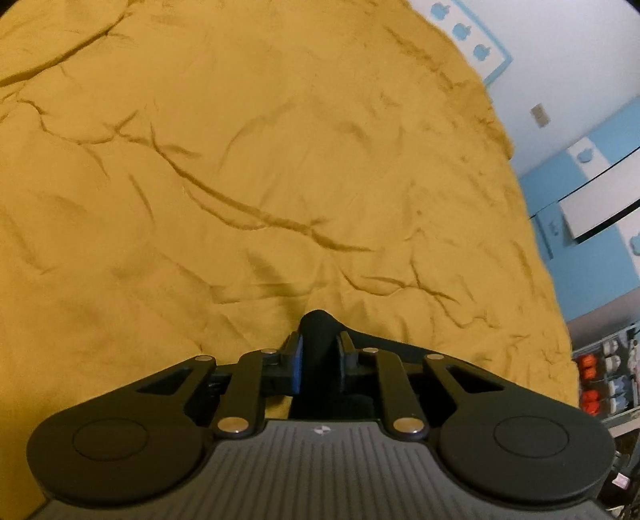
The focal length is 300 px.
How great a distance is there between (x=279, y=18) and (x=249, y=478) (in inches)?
19.44

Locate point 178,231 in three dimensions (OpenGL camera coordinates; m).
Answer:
(-0.062, 0.016, -0.119)

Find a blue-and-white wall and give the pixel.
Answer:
(580,100)

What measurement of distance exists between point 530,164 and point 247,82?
2.194 metres

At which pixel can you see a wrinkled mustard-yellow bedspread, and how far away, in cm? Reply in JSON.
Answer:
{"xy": [240, 160], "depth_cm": 16.1}

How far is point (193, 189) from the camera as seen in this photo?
0.134 m

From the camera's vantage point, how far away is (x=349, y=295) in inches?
6.56

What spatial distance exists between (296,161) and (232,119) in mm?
52

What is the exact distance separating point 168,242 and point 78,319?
0.051 m

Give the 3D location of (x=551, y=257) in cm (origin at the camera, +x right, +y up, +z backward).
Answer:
(130.9, 5.5, -130.9)

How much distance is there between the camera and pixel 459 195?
1.137 ft

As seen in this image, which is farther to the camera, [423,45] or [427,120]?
[423,45]

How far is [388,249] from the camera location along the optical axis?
20.7 cm

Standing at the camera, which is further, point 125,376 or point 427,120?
point 427,120

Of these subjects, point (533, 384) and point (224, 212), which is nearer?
point (224, 212)

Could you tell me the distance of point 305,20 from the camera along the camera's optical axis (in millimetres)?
386

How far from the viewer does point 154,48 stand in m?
0.157

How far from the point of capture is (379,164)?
0.255 m

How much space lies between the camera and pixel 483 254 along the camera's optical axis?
31.4 cm
